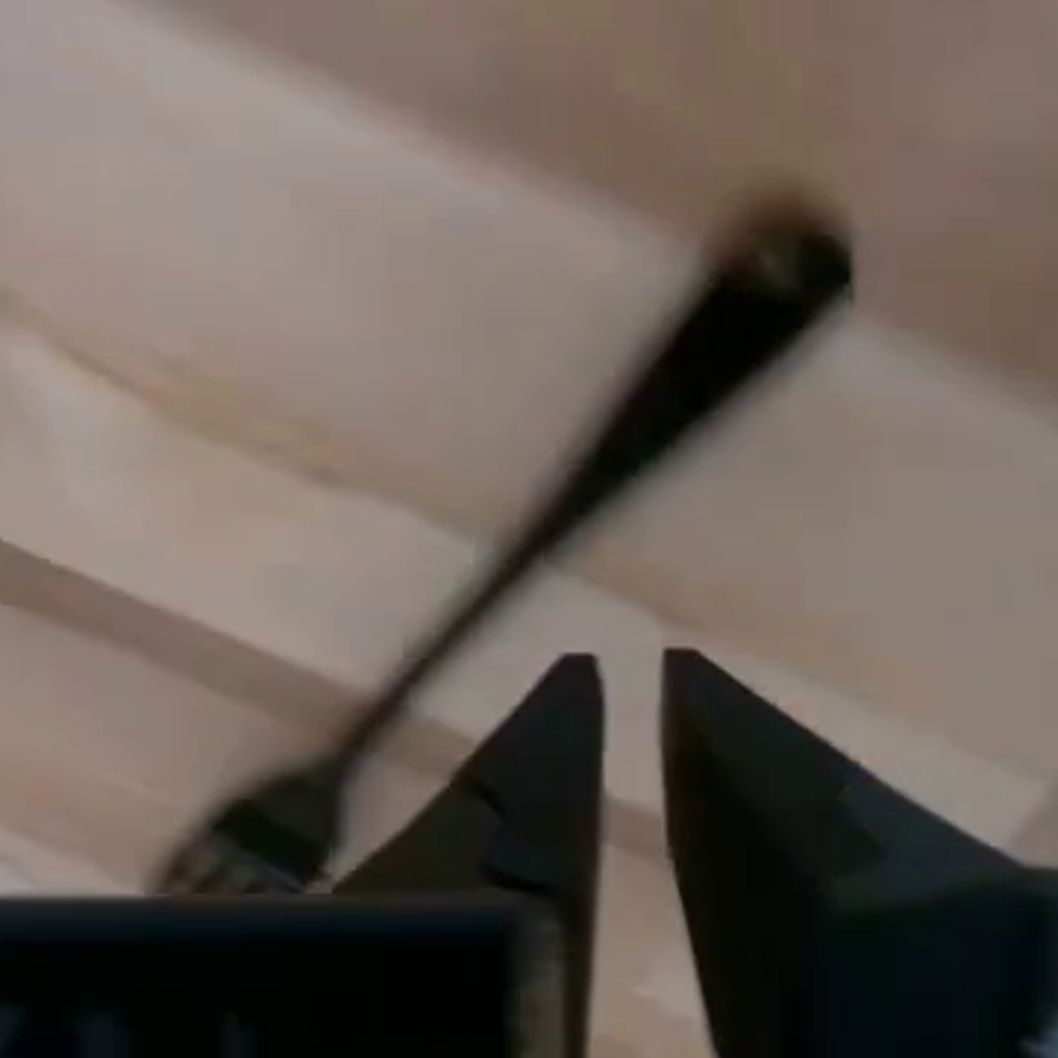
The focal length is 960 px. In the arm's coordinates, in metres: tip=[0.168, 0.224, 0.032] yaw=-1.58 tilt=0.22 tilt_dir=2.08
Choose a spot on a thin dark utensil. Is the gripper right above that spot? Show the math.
Thin dark utensil: pixel (263, 841)
Spot straight below the gripper: (660, 529)
Error right in the picture: about -0.072 m
Error up in the picture: about -0.072 m
Picture right, in the arm's axes = (cos(yaw), sin(yaw)) = (cos(-1.58), sin(-1.58)) = (-0.009, -1.000)
Picture up, in the arm's axes = (-sin(yaw), cos(yaw)) = (1.000, -0.009)
Move = error right * picture right + error up * picture up = -0.072 * (-0.009, -1.000) + (-0.072) * (1.000, -0.009) = (-0.071, 0.073) m
Target = tip + move = (0.168, 0.224) + (-0.071, 0.073) = (0.097, 0.297) m
Length of the move = sqrt((-0.071)^2 + 0.073^2) = 0.102 m
Lined up (within 0.02 m)? 0.102 >= 0.02, so no
